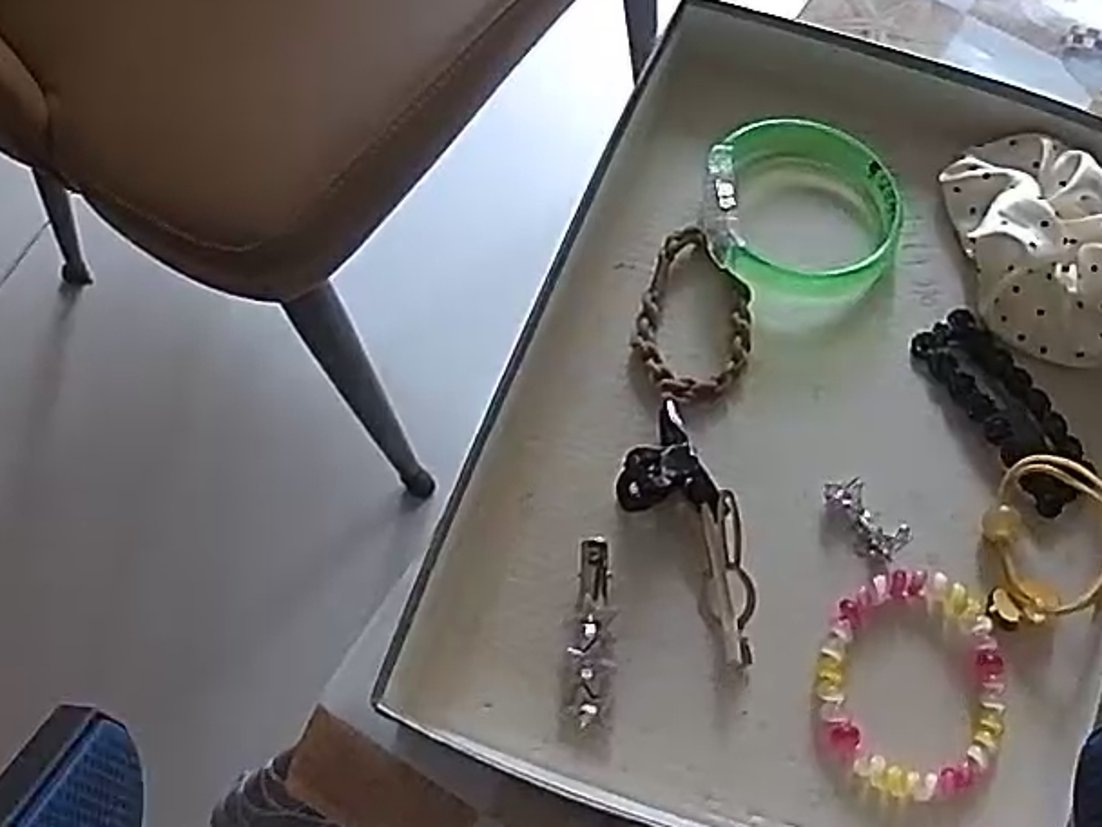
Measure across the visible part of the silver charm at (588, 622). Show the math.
Actual span: about 6.2 cm
Edges: (588, 539), (588, 735)
Apparent span = 735 - 539 = 196 px
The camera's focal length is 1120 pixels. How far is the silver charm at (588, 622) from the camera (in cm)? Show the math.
Distance = focal length * actual span / apparent span = 1120 * 6.2 / 196 = 35.4 cm
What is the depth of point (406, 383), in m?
1.019
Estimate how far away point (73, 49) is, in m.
0.641
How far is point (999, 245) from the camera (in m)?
0.370
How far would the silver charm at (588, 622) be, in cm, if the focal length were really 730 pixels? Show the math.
Distance = focal length * actual span / apparent span = 730 * 6.2 / 196 = 23.1 cm
